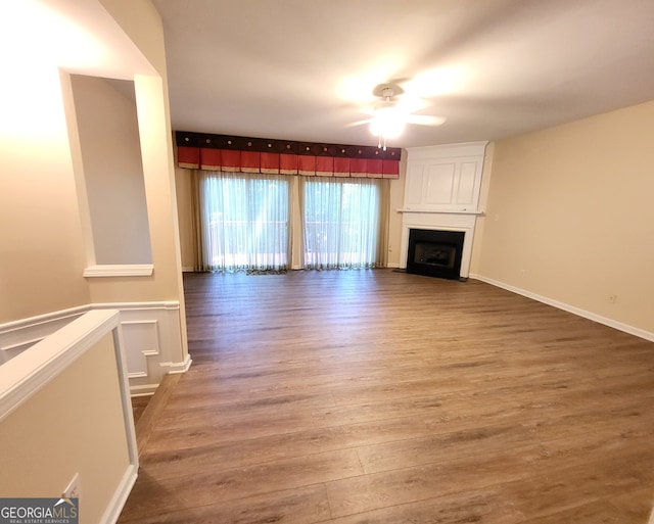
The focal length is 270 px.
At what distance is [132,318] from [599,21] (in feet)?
12.2

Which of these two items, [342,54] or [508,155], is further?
[508,155]

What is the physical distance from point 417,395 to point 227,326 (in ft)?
6.82

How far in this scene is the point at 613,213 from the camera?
125 inches

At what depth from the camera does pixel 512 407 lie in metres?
1.91

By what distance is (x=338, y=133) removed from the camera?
14.4ft

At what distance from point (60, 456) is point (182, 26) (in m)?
2.43

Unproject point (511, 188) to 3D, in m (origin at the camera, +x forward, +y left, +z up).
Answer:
(4.48, -3.07, 1.22)

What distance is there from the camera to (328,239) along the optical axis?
563 centimetres

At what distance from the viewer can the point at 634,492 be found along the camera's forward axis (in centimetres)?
134

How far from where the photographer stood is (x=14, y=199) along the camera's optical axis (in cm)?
172

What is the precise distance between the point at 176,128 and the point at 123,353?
14.2 ft

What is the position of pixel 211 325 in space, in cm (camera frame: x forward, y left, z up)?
(304, 131, -72)

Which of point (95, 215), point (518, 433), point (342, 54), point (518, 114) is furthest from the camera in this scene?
point (518, 114)

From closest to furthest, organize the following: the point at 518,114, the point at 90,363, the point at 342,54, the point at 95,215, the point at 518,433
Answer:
1. the point at 90,363
2. the point at 518,433
3. the point at 342,54
4. the point at 95,215
5. the point at 518,114

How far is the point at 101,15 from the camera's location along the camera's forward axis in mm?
1243

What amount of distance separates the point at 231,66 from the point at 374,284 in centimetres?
363

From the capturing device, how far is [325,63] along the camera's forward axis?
2.23m

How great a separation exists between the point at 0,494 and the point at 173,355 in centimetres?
155

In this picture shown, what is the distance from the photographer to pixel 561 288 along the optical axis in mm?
3748

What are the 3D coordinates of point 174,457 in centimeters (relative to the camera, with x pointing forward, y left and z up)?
(148, 84, -107)

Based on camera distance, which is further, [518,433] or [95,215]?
[95,215]

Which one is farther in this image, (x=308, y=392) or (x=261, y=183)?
(x=261, y=183)
